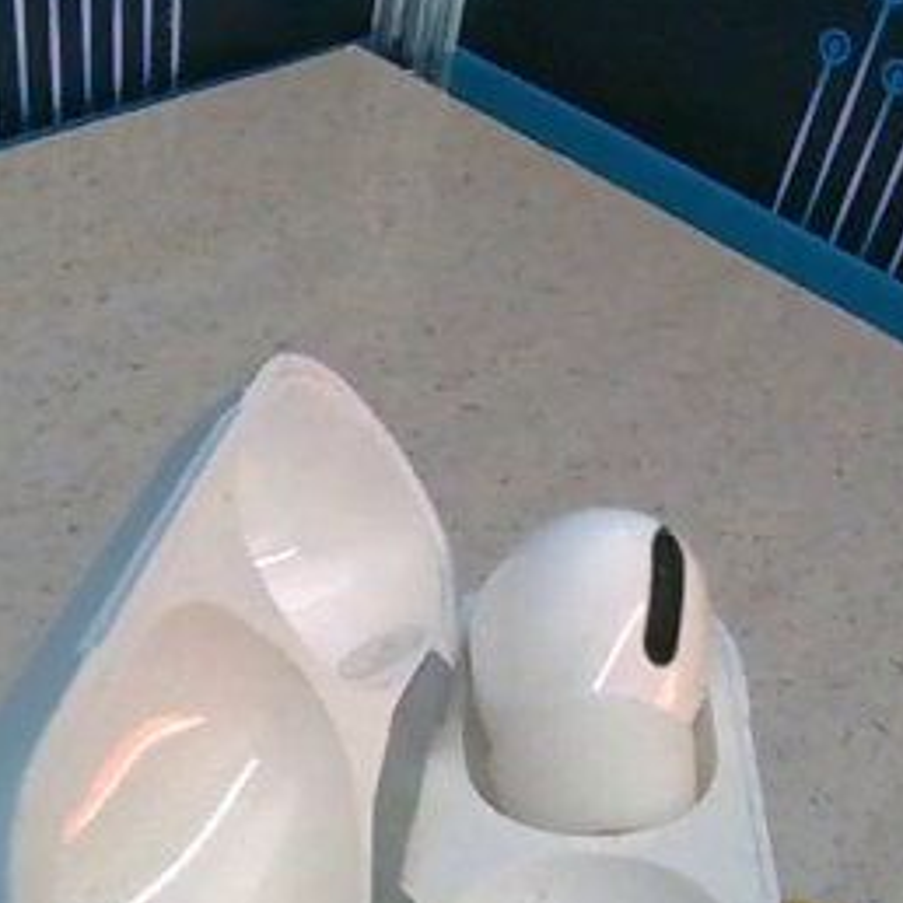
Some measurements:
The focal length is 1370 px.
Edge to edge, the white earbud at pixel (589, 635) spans 1.4cm.
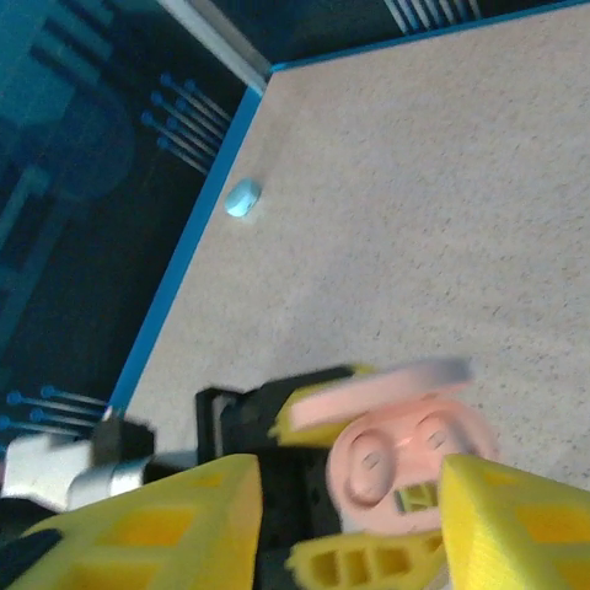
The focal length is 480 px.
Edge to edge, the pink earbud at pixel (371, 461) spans 1.5cm.
